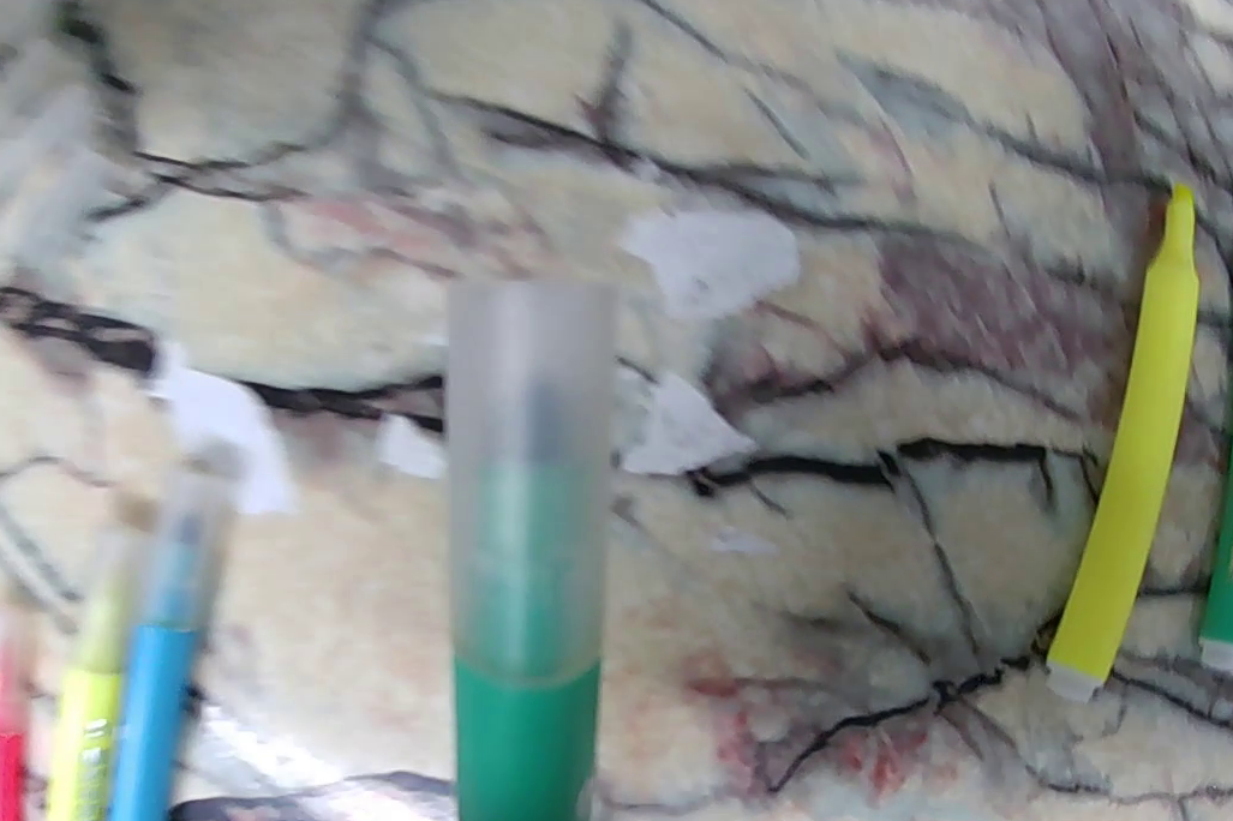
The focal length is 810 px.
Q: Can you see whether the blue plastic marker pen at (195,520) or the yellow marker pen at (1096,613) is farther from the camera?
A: blue plastic marker pen
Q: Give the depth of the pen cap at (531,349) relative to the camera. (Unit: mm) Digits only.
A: 66
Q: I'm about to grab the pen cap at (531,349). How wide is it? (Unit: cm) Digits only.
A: 1.4
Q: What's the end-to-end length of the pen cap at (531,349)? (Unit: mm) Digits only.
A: 35
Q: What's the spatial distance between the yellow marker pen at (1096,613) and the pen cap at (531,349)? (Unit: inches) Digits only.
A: 5.5
